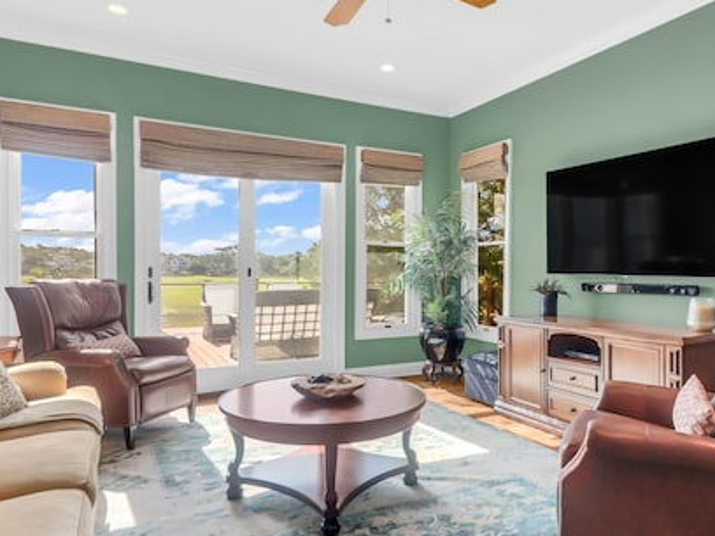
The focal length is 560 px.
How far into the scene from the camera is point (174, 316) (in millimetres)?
4787

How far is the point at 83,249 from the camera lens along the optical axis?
450 centimetres

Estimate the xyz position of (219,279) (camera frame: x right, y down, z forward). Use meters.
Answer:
(-1.17, 0.10, 4.96)

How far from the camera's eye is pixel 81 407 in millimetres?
2577

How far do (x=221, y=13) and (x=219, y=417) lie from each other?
279 cm

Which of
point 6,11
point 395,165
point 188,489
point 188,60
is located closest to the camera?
point 188,489

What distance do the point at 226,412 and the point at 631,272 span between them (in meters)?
2.70

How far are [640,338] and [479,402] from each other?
1.75m

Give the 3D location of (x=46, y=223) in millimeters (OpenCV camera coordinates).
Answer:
(-2288, -330, 4370)

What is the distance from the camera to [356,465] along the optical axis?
2774 mm

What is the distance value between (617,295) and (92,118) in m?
4.08

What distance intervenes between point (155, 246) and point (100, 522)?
257 centimetres

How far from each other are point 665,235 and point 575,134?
3.93ft

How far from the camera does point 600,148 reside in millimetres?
4006

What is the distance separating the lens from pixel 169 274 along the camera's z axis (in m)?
4.77

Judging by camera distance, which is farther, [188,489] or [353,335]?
[353,335]

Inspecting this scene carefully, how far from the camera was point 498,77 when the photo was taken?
488cm

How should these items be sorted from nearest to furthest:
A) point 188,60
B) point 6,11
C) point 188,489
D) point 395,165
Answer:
point 188,489
point 6,11
point 188,60
point 395,165

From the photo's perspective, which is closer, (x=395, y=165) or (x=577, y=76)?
(x=577, y=76)

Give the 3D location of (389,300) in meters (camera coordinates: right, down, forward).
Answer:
(0.34, 0.33, 5.65)

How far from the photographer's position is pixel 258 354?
5.13 m

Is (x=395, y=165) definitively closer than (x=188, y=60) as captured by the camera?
No

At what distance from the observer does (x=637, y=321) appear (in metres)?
3.69
